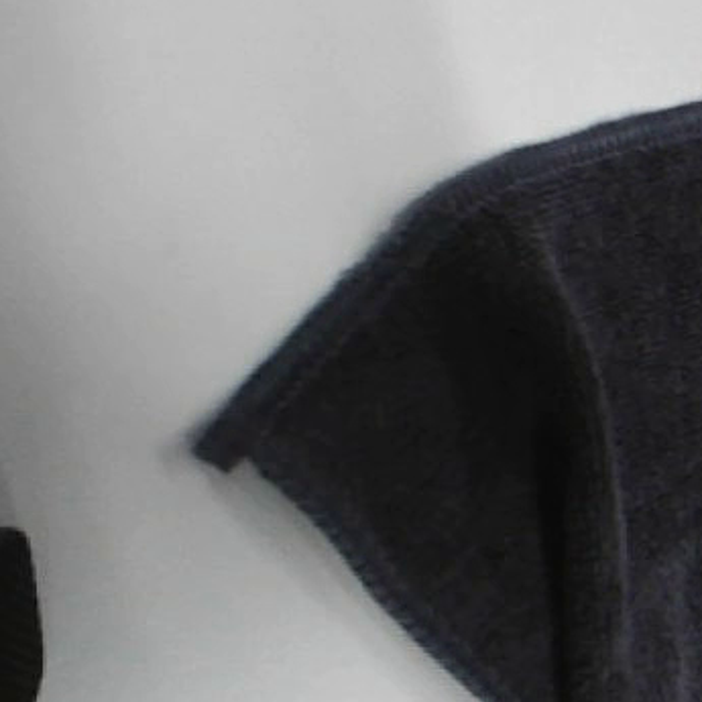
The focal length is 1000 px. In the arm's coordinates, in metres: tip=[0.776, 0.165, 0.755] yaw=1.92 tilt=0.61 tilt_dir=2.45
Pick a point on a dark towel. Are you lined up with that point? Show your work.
Dark towel: at (662, 338)
Spot straight below the gripper: (298, 542)
Gap right in the picture ≈ 0.072 m
Gap up in the picture ≈ 0.028 m
Picture right, in the arm's axes = (cos(yaw), sin(yaw)) = (cos(1.92), sin(1.92)) = (-0.342, 0.940)
Picture up, in the arm's axes = (-sin(yaw), cos(yaw)) = (-0.940, -0.342)
Move = gap right × picture right + gap up × picture up = 0.072 × (-0.342, 0.940) + 0.028 × (-0.940, -0.342) = (-0.051, 0.058) m
Target = tip + move = (0.776, 0.165) + (-0.051, 0.058) = (0.725, 0.223) m
Length of the move = √((-0.051)² + 0.058²) = 0.077 m
Lined up (within 0.02 m)? 0.077 ≥ 0.02, so no
